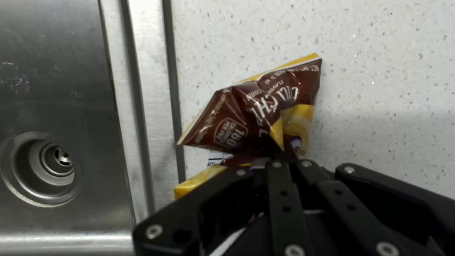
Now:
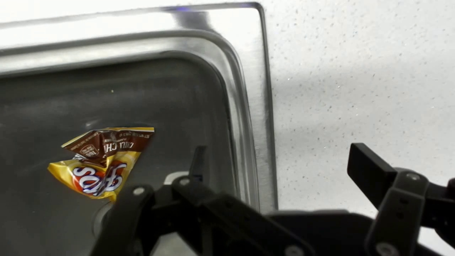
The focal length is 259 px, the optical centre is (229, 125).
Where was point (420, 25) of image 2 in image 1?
out of view
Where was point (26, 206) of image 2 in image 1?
out of view
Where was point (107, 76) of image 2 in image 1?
out of view
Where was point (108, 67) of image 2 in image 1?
out of view
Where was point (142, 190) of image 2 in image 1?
on the gripper
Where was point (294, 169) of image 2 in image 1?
[209, 88]
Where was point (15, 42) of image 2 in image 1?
out of view
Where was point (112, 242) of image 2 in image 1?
on the gripper
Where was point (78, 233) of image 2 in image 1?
out of view
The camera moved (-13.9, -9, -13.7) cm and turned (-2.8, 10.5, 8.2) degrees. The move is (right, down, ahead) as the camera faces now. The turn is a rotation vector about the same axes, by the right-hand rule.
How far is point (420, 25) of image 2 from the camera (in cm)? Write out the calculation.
Same point in image 1: out of view, so can't triangulate
Estimated depth ≈ 30.6 cm
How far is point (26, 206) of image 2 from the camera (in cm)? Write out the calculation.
Same point in image 1: out of view, so can't triangulate
Estimated depth ≈ 40.0 cm
